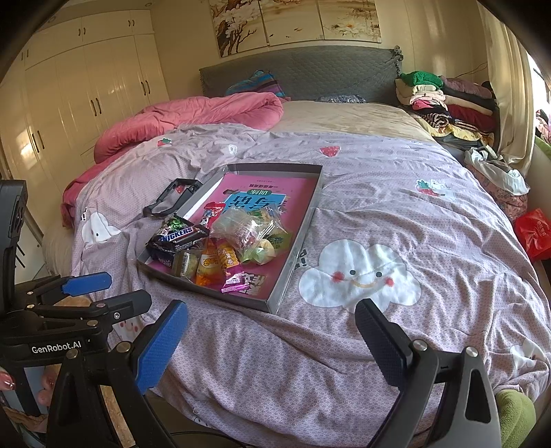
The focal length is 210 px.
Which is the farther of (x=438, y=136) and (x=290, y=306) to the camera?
(x=438, y=136)

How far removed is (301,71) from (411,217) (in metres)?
2.043

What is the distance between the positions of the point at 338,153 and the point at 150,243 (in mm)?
482

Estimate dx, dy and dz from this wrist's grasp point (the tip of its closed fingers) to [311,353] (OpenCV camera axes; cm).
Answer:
(3.6, 7.2, 5.3)

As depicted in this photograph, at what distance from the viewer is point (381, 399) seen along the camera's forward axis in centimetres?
13.7

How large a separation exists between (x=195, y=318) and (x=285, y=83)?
7.211 feet

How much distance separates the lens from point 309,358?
181 millimetres

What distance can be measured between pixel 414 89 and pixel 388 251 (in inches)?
66.55

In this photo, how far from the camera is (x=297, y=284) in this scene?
250mm

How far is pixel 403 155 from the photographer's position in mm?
468

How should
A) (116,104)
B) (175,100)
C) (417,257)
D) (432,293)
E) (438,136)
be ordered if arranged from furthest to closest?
(116,104) → (438,136) → (175,100) → (417,257) → (432,293)

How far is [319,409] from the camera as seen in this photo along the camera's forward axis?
147 mm

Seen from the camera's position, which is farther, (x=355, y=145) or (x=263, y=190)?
(x=355, y=145)

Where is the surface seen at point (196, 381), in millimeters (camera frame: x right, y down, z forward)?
(-83, 152, 181)

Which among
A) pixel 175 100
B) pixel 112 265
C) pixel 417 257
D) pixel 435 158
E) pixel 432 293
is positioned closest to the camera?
pixel 432 293

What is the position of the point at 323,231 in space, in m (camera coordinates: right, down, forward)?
(0.073, -0.013, 0.299)

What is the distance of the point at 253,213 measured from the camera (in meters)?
0.280

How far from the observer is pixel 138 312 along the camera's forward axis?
12.7cm

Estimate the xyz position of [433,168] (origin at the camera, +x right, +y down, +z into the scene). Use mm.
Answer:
(411, -186, 403)

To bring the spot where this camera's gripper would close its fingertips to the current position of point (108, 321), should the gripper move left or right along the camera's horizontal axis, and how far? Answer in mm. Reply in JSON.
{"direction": "left", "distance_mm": 103}

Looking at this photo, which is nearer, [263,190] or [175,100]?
[263,190]

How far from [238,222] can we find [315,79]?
81.13 inches

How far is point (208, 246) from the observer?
274mm

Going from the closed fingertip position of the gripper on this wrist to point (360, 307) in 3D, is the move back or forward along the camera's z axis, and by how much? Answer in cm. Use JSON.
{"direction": "back", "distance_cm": 2.7}

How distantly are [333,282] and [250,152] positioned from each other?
49.1cm

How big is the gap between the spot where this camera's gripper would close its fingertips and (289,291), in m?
0.121

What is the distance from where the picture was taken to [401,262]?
235 millimetres
